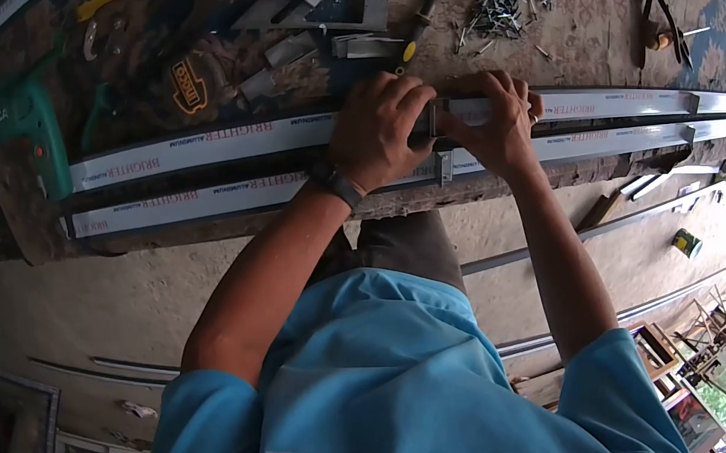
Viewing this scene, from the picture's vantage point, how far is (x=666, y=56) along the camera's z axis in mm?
453

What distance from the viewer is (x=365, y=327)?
394mm

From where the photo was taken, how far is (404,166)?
410 mm

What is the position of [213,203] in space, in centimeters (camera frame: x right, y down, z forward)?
(-18.6, -2.5, 42.6)

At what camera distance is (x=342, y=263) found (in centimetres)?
52.3

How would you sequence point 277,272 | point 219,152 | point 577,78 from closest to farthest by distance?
point 277,272
point 219,152
point 577,78

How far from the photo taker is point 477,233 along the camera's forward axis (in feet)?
5.263

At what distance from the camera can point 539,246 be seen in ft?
1.247

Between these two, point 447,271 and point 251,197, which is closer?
point 251,197

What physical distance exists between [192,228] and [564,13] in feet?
1.984

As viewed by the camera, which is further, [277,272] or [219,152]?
[219,152]

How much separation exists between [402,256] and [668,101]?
0.580m

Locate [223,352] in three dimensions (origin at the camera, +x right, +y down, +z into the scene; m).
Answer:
(-0.130, 0.116, 0.305)

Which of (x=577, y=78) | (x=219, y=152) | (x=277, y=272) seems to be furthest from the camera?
(x=577, y=78)

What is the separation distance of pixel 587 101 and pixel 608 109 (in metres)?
0.054

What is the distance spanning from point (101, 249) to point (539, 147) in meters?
0.679

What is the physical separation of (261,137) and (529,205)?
0.316 metres

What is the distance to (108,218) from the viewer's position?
1.385ft

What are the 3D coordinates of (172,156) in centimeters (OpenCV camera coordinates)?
(-23.4, -7.7, 39.6)

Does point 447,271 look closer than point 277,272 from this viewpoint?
No

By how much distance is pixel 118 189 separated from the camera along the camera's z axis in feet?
1.395

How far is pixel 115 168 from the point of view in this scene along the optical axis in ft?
1.276

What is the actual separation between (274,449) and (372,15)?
0.426m
